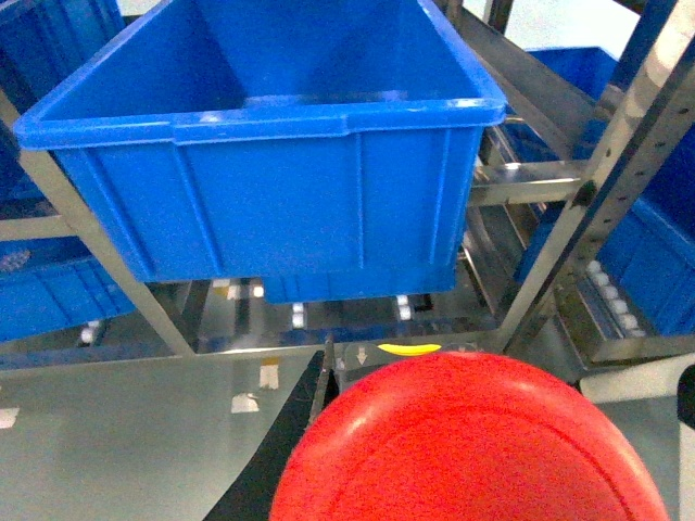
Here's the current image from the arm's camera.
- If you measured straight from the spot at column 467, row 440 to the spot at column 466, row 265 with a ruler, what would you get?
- 1.057 meters
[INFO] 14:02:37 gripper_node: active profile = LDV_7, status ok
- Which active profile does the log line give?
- LDV_7
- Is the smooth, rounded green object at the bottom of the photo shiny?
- The smooth, rounded object at the bottom is red, not green, and it does look shiny.
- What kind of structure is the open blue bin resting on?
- A metal rack or frame
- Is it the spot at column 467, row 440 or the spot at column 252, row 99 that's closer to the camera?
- the spot at column 467, row 440
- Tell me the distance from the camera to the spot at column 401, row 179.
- 0.355 meters
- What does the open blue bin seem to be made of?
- It seems to be made of plastic.
